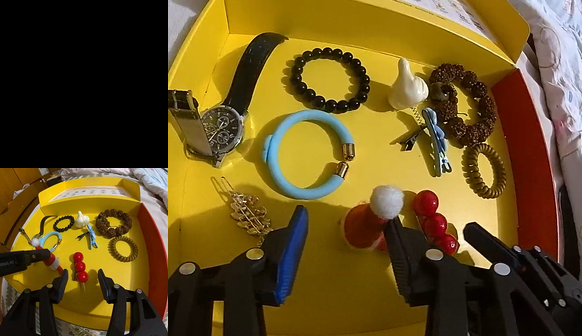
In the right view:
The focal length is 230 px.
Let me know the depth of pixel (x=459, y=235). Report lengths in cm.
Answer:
About 19.0 centimetres
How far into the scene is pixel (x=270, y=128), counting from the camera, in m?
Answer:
About 0.154 metres
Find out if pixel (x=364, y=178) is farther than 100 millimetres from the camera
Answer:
Yes
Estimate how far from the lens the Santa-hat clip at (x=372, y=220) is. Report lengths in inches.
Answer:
About 4.3 inches
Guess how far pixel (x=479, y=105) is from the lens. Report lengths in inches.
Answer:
About 9.4 inches
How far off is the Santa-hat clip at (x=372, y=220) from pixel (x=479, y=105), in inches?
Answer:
About 7.9 inches
